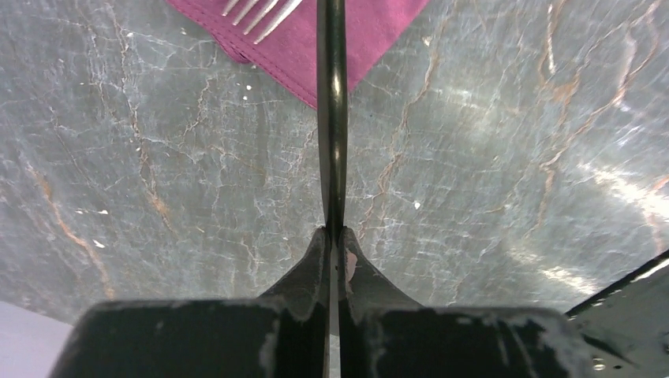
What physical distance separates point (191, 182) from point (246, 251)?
0.245 feet

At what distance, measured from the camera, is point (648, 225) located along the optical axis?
217 millimetres

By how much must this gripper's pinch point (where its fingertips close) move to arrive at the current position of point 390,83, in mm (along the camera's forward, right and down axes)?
(39, 30, -78)

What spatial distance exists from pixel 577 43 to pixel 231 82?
18.4 centimetres

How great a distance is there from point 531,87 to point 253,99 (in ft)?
0.510

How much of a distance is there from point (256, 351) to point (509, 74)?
0.190 m

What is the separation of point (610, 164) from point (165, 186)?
0.296 metres

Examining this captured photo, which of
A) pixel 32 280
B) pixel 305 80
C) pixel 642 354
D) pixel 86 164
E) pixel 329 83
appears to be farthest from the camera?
pixel 32 280

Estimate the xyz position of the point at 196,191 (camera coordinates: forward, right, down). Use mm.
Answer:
(256, -108, 1)

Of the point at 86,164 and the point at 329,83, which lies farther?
the point at 86,164

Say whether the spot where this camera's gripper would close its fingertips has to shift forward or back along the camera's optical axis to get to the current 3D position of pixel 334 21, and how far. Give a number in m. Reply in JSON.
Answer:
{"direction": "back", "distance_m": 0.063}

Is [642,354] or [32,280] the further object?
[32,280]

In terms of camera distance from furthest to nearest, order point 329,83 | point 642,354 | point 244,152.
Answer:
1. point 642,354
2. point 244,152
3. point 329,83

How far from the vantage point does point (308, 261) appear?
101 millimetres

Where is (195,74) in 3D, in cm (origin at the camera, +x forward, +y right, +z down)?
(20.2, -8.6, -6.9)

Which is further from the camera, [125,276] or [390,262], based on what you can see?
[125,276]

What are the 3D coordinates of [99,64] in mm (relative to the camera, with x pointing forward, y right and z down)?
(207, -148, -77)

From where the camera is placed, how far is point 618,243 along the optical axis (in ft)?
0.748

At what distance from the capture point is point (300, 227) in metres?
0.262

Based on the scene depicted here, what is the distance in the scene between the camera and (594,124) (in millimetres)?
185

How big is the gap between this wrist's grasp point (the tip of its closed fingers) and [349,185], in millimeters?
86

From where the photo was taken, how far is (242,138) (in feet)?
0.731

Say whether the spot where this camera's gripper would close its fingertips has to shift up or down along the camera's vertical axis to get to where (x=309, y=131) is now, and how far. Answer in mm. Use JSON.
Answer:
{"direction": "up", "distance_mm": 55}

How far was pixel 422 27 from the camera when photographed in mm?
170

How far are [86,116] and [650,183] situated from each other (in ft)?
1.185

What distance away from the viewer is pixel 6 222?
0.313 meters

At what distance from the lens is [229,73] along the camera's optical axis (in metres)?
0.199
